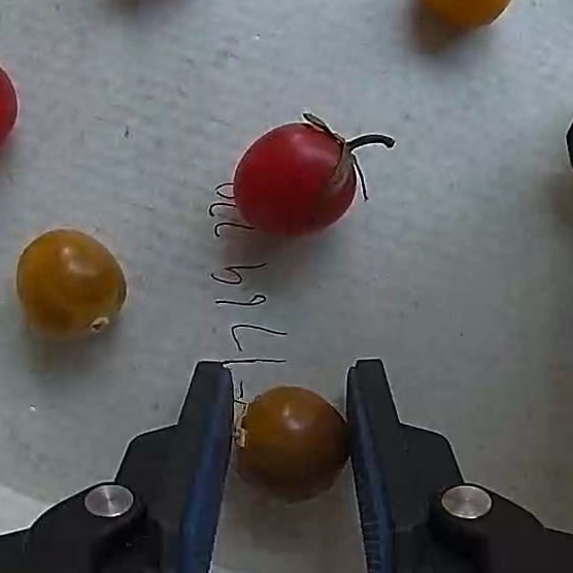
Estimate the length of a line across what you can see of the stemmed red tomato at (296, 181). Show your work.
Real size: about 2.3 cm
Opposite edges: (264, 233), (329, 130)
Size in pixels = sqrt((329 - 264)^2 + (233 - 130)^2) = 122 px
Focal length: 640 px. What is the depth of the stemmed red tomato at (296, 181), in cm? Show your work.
Distance = focal length * real size / size in pixels = 640 * 2.3 / 122 = 12.1 cm
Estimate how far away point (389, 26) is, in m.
0.142
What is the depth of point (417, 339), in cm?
13.2
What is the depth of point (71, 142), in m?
0.133
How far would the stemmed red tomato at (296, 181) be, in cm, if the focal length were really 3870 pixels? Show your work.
Distance = focal length * real size / size in pixels = 3870 * 2.3 / 122 = 73.0 cm
